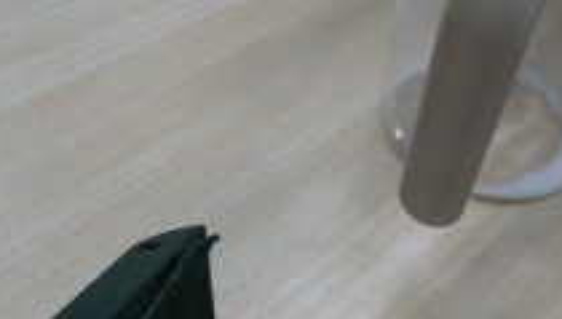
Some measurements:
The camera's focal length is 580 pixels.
which one is more distant the spot at [290, 33] or the spot at [507, 194]
Reply in plain English.

The spot at [290, 33] is deeper.

So how far away from us is the spot at [271, 186] in this picture? I need it in inches. Reply in plain English.

The depth is 7.3 inches.

whats closer to the camera the spot at [437, 4] or the spot at [250, 4]
Reply in plain English.

The spot at [437, 4].

From where this photo was taken, how far away is the spot at [159, 36]? I need it in inches. Reply in plain English.

9.3 inches or so.

need distance the spot at [290, 33] to the spot at [271, 186]
I need it in inches. Reply in plain English.

Best guess: 3.2 inches.

The spot at [466, 73]: more than 10 inches from the lens or not?

No.

distance from the spot at [437, 4] to the spot at [159, 36]? I need it in inches. Reply in plain English.

Around 4.8 inches, point to point.

What's the 3D distance the spot at [507, 194] to the spot at [250, 4]? I need it in inches. Reply in plain English.

~5.4 inches

